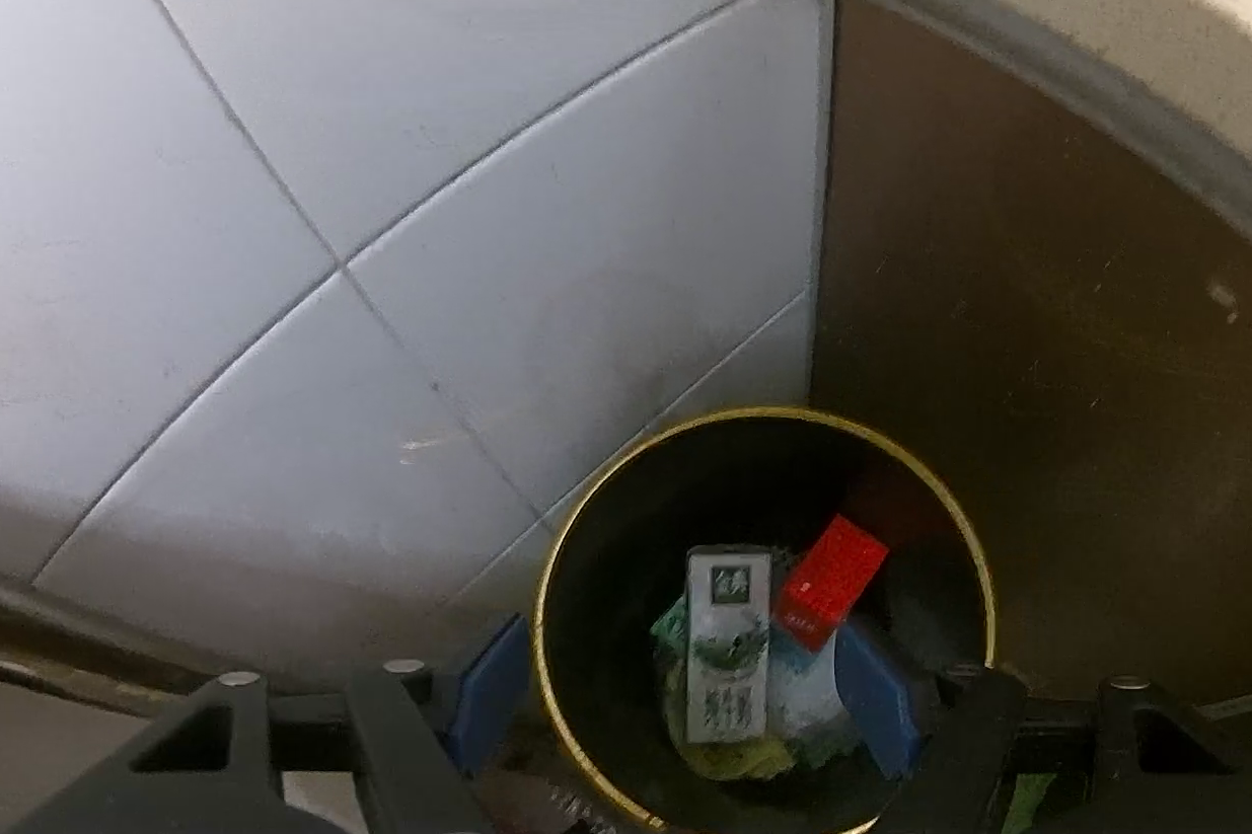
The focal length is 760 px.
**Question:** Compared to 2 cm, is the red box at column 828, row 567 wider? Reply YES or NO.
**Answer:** YES.

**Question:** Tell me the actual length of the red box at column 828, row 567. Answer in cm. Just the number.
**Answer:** 7.9

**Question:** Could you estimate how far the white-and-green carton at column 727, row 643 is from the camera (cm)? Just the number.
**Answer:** 47.6

